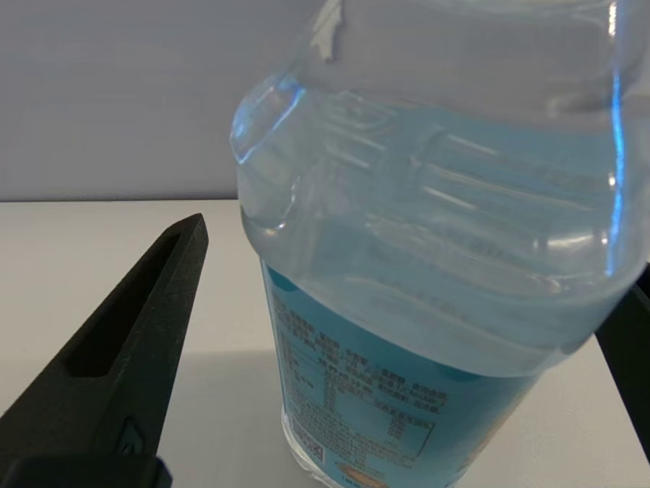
### Depth of the spot at (100, 43) from the viewer in inches? Roughly is fine. Return JSON.
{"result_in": 7}

### Depth of the spot at (211, 231) from the viewer in inches? Roughly is fine. Return JSON.
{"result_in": 9}

### Depth of the spot at (96, 95) from the viewer in inches? Roughly is fine. Return JSON.
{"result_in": 8}

### Depth of the spot at (138, 369) from the viewer in inches? Roughly is fine. Return JSON.
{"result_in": 3}

